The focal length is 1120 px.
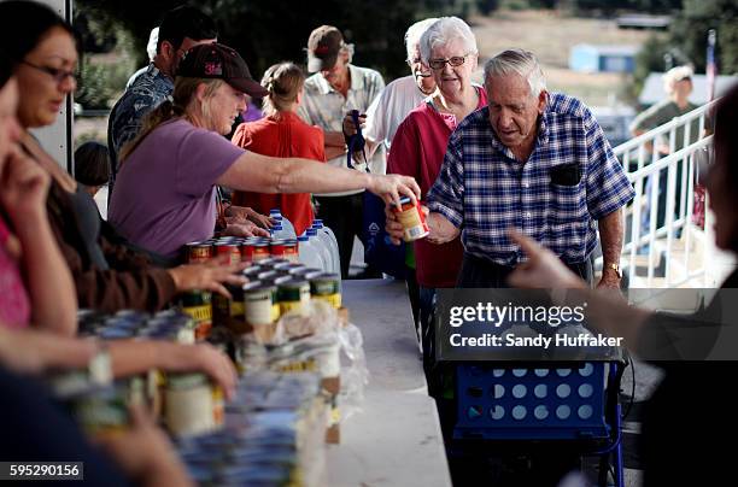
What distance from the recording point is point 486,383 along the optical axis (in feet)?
13.1

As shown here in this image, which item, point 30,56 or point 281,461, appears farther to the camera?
point 30,56

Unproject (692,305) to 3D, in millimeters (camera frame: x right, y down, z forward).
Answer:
(2515, 482, 8703)

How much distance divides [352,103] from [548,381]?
147 inches

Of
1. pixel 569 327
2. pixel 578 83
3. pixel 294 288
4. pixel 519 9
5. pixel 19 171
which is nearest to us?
pixel 19 171

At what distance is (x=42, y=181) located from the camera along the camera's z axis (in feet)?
7.55

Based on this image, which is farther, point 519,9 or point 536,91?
point 519,9

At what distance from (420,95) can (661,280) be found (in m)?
4.20

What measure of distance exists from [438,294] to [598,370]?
34.7 inches

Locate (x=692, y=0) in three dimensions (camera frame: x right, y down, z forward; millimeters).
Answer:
(13608, -10213, 47094)

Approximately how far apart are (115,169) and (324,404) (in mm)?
2706

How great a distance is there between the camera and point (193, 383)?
2184mm

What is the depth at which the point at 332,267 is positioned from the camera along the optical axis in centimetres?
455

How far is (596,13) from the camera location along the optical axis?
76.6 meters

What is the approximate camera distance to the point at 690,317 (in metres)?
2.94

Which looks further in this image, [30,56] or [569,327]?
[569,327]

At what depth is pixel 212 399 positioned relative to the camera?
2.22 metres

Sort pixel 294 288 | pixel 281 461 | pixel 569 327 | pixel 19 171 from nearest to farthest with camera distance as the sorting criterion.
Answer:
pixel 281 461 < pixel 19 171 < pixel 294 288 < pixel 569 327

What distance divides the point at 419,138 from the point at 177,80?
5.11 ft

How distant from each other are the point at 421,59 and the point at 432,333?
1.69 m

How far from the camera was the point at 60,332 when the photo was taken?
2256 mm

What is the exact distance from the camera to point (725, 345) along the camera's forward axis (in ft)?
9.30

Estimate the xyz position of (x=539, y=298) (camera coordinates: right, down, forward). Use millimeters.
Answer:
(663, 213, 4352)
